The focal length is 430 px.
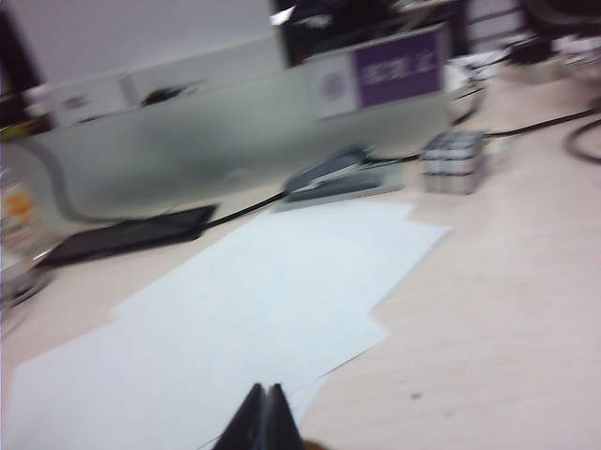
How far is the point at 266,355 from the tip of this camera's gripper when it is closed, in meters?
0.26

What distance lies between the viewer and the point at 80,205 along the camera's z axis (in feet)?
2.44

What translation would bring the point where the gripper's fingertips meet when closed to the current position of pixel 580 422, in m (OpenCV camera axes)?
(0.162, 0.073, 0.141)

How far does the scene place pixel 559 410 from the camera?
9.70 inches

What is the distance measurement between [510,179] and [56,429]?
0.51m

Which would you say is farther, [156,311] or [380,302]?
[156,311]

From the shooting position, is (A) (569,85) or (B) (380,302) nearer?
(B) (380,302)

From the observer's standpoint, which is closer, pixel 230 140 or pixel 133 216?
pixel 230 140

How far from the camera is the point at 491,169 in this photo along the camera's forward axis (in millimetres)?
538

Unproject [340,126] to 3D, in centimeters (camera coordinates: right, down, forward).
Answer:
(5.2, -14.8, 64.5)

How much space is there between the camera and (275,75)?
615mm

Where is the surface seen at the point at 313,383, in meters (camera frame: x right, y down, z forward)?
(0.005, 0.116, 0.308)

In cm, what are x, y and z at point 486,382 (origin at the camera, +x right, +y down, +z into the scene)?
(11.6, 10.2, 27.4)

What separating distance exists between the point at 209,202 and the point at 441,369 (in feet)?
1.64

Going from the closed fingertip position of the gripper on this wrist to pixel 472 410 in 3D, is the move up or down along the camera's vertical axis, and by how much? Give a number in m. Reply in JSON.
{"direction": "down", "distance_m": 0.076}

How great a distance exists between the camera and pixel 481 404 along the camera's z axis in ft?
0.86

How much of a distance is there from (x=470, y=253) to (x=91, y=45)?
78.5 centimetres

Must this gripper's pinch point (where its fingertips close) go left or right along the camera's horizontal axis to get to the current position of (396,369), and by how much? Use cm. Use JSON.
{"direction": "right", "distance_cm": 7.3}

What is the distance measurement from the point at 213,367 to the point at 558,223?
33.9cm

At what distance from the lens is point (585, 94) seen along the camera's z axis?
0.69 m

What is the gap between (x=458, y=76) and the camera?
2.888ft

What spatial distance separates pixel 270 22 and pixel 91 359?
0.57m

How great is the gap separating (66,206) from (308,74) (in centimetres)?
47.7

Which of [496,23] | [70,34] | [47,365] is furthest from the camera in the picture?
[496,23]

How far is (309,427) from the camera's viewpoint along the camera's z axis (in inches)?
10.91

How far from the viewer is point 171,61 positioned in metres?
0.77

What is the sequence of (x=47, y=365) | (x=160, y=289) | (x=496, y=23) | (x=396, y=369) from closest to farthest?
(x=396, y=369), (x=47, y=365), (x=160, y=289), (x=496, y=23)
